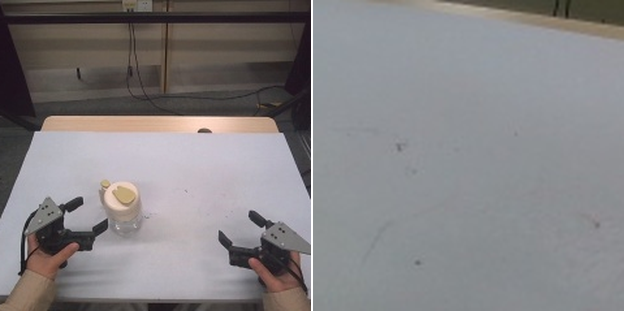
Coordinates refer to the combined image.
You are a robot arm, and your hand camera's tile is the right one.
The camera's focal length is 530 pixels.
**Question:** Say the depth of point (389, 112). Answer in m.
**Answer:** 0.307 m

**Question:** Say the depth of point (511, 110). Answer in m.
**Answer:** 0.316 m

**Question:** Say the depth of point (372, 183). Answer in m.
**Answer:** 0.245 m

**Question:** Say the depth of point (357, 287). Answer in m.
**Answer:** 0.189 m

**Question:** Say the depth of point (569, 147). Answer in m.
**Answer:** 0.285 m

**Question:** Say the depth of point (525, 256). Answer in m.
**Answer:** 0.211 m

